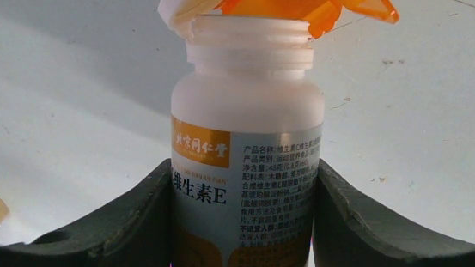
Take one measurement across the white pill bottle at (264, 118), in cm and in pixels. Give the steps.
True size: about 4.5 cm
Edge pixels: (171, 123), (322, 116)
Size in pixels = sqrt((322 - 171)^2 + (123 - 116)^2) = 151 px
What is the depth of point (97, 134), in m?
0.25
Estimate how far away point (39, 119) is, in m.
0.26
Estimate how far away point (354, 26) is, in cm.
14.4
